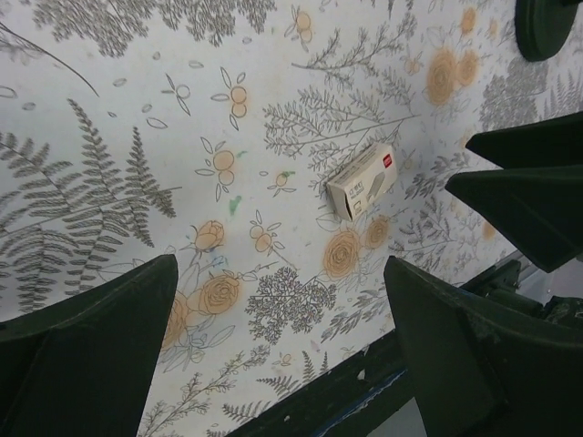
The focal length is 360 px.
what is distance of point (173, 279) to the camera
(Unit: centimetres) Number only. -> 14.5
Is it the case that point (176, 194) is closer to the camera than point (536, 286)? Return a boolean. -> true
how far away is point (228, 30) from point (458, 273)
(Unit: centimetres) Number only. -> 36.6
